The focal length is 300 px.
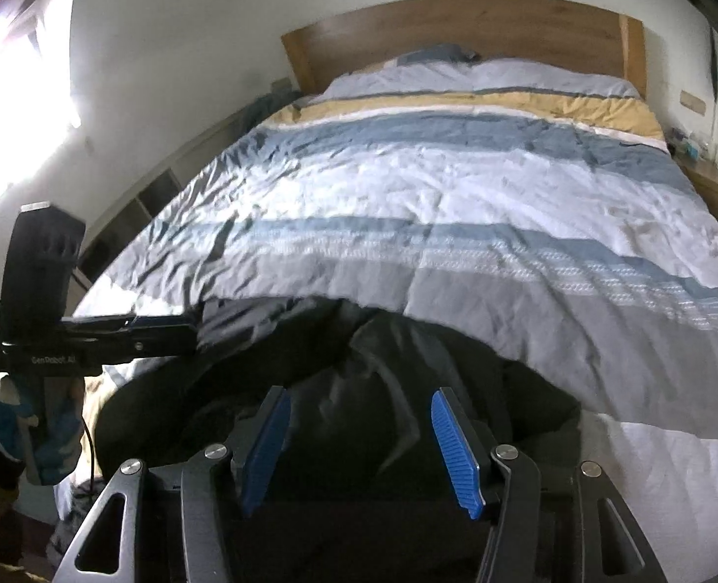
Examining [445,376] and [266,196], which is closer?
[445,376]

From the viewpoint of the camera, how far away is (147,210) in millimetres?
1360

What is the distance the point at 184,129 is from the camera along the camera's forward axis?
4.445ft

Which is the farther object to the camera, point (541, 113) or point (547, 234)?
point (541, 113)

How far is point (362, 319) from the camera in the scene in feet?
0.83

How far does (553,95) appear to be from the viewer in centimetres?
72.7

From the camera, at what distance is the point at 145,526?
41mm

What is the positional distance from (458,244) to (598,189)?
0.34 metres

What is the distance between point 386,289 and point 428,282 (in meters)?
0.06

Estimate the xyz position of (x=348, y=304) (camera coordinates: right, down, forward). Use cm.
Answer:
(-0.9, 1.2, 27.2)

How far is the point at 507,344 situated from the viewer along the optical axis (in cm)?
29.3

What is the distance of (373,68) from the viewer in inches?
46.63

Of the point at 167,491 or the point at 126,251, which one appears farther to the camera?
the point at 126,251

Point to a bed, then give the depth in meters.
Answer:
[453,214], 0.467 meters

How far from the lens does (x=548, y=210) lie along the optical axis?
0.41m

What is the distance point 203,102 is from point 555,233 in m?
1.89

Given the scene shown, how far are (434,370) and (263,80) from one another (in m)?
2.12

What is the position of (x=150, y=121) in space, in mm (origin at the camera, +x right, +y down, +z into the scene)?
(-1121, -951, 1157)
